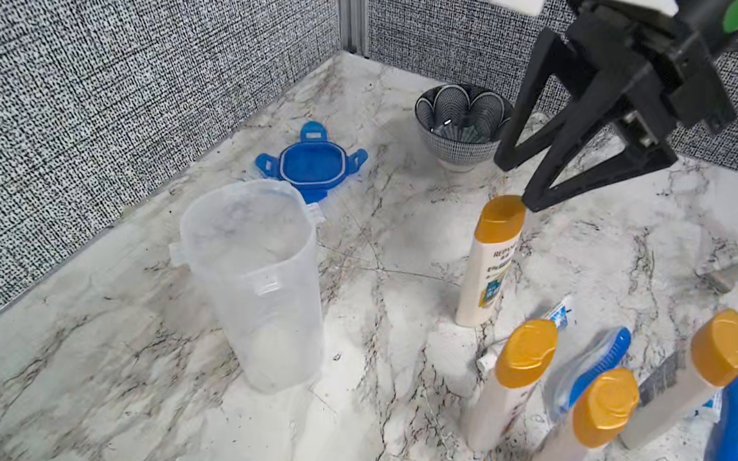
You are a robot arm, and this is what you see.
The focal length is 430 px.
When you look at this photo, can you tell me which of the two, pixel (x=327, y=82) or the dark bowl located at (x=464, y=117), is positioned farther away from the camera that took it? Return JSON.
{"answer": "pixel (x=327, y=82)"}
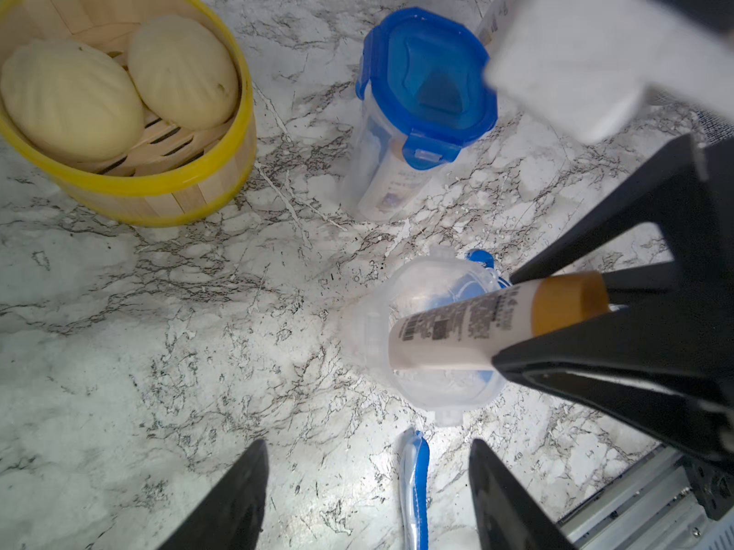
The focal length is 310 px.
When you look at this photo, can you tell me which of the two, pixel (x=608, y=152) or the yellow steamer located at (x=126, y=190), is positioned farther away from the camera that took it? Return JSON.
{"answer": "pixel (x=608, y=152)"}
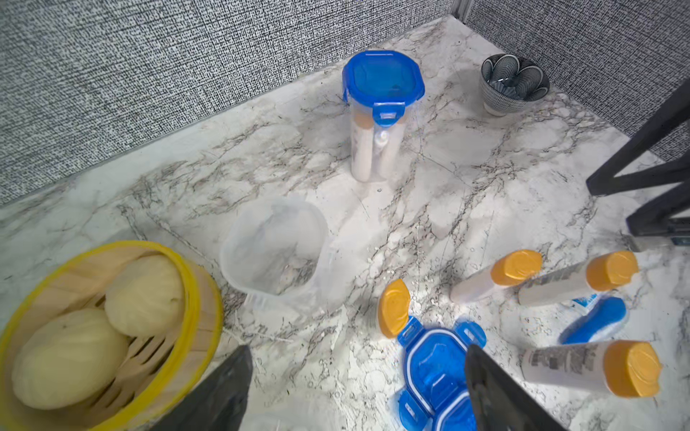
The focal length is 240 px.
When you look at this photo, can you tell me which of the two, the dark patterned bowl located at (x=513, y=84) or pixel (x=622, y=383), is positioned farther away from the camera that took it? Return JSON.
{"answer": "dark patterned bowl located at (x=513, y=84)"}
